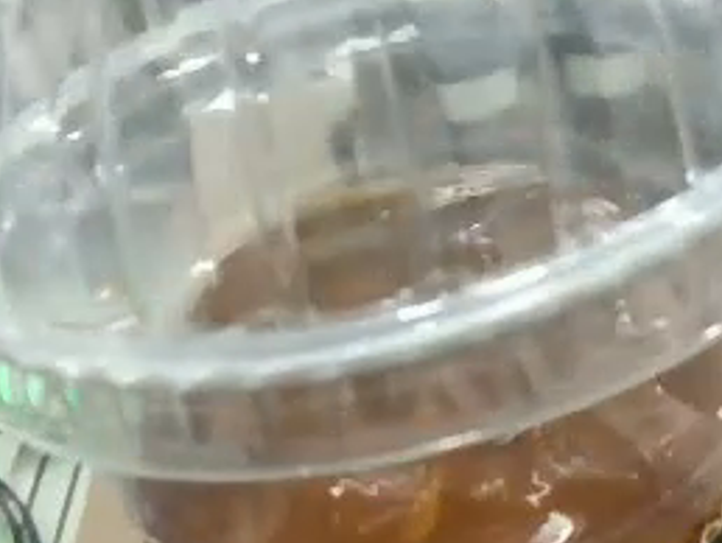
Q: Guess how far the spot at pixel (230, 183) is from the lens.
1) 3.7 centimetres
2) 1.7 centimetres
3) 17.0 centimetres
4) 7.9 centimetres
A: 4
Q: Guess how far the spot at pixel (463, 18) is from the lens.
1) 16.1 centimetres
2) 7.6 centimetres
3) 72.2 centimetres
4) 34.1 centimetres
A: 2
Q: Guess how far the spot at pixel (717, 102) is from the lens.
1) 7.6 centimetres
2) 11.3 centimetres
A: 1
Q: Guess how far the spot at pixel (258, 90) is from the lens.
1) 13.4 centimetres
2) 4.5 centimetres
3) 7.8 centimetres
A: 3
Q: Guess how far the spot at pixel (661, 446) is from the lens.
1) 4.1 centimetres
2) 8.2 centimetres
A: 2
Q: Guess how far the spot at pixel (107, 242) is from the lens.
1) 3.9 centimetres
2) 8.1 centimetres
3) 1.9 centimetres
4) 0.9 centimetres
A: 2
